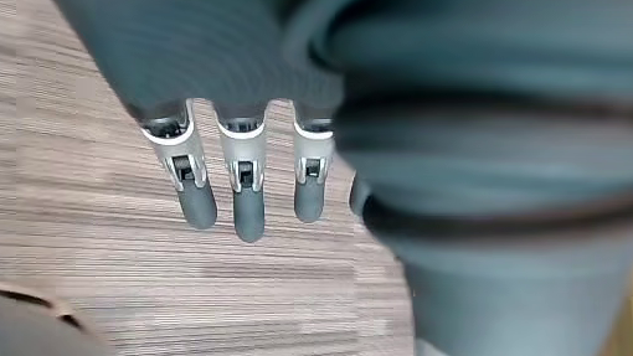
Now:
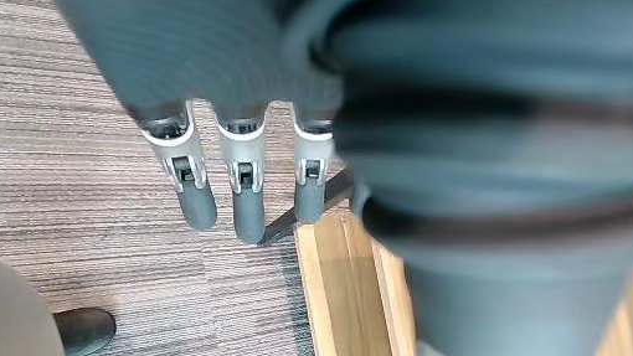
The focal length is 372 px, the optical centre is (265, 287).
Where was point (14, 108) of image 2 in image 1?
hidden
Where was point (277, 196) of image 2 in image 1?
hidden
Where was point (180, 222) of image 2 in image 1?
[341, 235]
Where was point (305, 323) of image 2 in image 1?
hidden
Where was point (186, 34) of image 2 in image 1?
on the gripper
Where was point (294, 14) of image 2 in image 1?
on the gripper
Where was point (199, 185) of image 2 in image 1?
on the gripper
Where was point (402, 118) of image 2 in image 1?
on the gripper
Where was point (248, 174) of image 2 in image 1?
on the gripper
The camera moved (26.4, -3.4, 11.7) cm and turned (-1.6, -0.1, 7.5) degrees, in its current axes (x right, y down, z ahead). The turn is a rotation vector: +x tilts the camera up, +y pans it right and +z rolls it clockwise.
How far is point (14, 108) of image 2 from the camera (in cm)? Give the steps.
Same point in image 1: hidden, so can't triangulate
Depth ≈ 50.6 cm
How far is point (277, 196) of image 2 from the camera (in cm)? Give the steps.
Same point in image 1: hidden, so can't triangulate
Depth ≈ 66.7 cm
